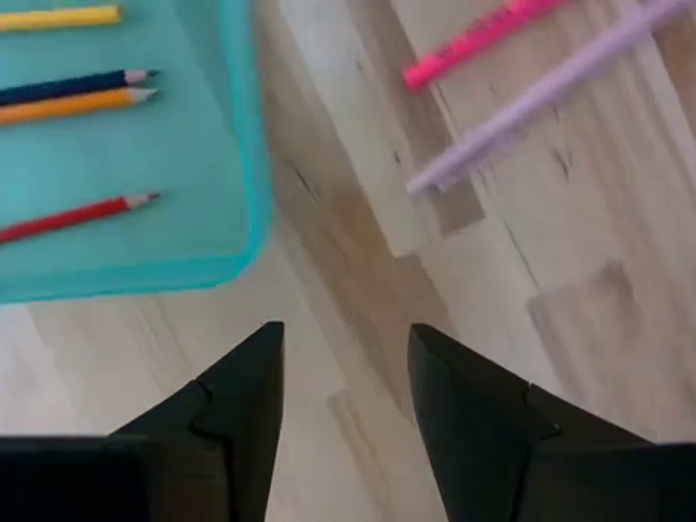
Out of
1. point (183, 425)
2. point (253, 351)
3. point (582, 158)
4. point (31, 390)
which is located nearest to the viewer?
point (183, 425)

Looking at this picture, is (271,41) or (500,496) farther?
(271,41)

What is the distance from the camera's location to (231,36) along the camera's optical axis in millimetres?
211

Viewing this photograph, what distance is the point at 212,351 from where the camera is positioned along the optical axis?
22.6 cm

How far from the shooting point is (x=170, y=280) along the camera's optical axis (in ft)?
0.73

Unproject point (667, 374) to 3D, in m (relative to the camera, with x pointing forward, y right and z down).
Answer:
(0.217, 0.141, 0.051)

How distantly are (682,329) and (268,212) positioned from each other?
0.19 meters

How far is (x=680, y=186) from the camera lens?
0.21m

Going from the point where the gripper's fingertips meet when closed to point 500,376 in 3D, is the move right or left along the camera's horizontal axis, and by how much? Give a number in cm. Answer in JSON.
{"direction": "right", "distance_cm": 2.4}

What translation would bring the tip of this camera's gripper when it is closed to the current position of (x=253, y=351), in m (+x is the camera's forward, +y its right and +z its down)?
(-0.023, -0.019, -0.003)

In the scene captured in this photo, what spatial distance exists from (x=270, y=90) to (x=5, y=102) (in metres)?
0.13

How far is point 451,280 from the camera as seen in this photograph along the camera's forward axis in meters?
0.22

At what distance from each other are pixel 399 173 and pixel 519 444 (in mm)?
164

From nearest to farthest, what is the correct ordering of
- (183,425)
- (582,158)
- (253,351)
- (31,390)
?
(183,425)
(253,351)
(582,158)
(31,390)

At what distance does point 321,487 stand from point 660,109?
0.23m

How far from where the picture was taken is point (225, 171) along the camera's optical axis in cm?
21.7

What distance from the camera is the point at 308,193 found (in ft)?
0.71

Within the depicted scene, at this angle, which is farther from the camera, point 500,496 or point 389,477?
point 389,477

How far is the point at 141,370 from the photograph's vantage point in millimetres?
229

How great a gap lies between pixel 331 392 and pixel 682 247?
0.17 m

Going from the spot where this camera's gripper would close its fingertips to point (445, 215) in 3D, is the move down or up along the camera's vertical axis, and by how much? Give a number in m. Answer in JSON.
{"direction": "up", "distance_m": 0.040}

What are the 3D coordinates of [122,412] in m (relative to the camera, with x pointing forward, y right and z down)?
(0.232, -0.116, 0.078)

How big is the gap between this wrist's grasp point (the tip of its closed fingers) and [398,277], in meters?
0.11

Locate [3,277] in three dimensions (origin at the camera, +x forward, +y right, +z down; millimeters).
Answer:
(227, -177, 9)

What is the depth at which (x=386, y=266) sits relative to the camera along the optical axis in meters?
0.22

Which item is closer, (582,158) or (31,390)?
(582,158)

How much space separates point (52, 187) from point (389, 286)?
17.2cm
